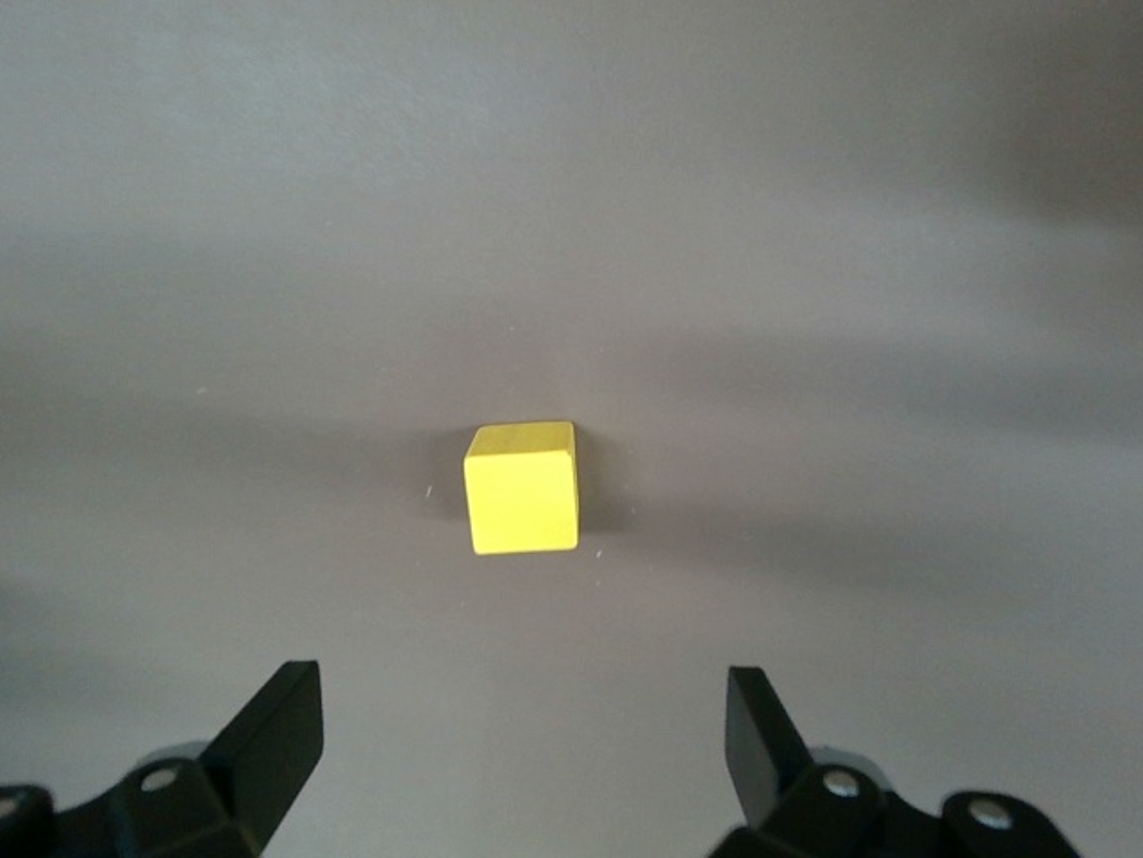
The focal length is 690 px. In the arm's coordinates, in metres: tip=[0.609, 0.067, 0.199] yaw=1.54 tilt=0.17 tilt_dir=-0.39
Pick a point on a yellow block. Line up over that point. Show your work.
Yellow block: at (518, 463)
Going straight down, the gripper lands at: (568, 470)
Error right in the image ≈ -0.022 m
Error up in the image ≈ 0.003 m
Image right, in the arm's axes = (cos(yaw), sin(yaw)) = (cos(1.54), sin(1.54)) = (0.031, 1.000)
Image up, in the arm's axes = (-sin(yaw), cos(yaw)) = (-1.000, 0.031)
Move = error right × image right + error up × image up = -0.022 × (0.031, 1.000) + 0.003 × (-1.000, 0.031) = (-0.004, -0.022) m
Goal = tip + move = (0.609, 0.067) + (-0.004, -0.022) = (0.605, 0.045) m
Length of the move = √((-0.004)² + (-0.022)²) = 0.022 m
Lined up already (within 0.02 m)? 0.022 ≥ 0.02, so no
